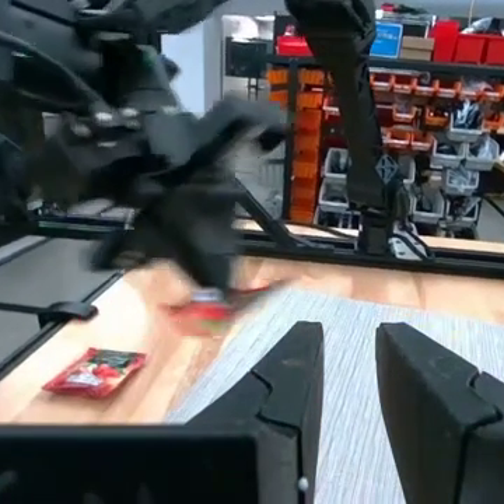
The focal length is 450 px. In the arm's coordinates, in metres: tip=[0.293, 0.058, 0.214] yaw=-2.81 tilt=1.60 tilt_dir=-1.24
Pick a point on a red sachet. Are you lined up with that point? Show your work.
Red sachet: pixel (98, 371)
Spot straight below the gripper: below the image
Error right in the image ≈ -0.201 m
Error up in the image ≈ 0.274 m
Image right, in the arm's axes = (cos(yaw), sin(yaw)) = (cos(-2.81), sin(-2.81)) = (-0.946, -0.326)
Image up, in the arm's axes = (-sin(yaw), cos(yaw)) = (0.326, -0.946)
Move = error right × image right + error up × image up = -0.201 × (-0.946, -0.326) + 0.274 × (0.326, -0.946) = (0.279, -0.194) m
Goal = tip + move = (0.293, 0.058) + (0.279, -0.194) = (0.572, -0.136) m
Distance to move = √(0.279² + (-0.194)²) = 0.340 m
Lined up (within 0.02 m)? 0.340 ≥ 0.02, so no
